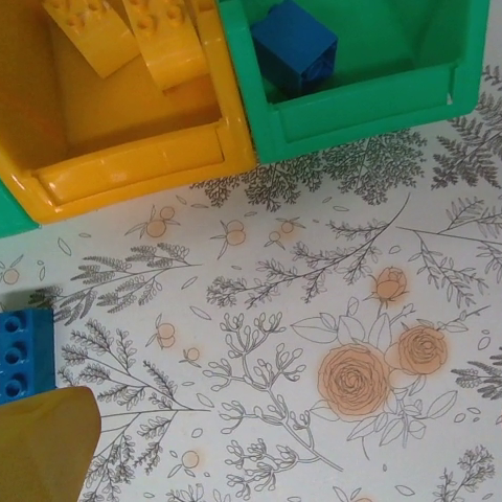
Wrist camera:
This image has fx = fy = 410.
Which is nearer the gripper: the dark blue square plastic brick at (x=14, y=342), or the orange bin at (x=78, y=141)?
dark blue square plastic brick
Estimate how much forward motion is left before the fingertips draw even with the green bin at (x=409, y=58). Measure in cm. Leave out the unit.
20.9
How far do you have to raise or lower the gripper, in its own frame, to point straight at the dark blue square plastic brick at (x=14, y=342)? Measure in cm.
6.1 down
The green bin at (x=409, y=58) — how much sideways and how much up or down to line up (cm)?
7.0 to the right / 7.4 up
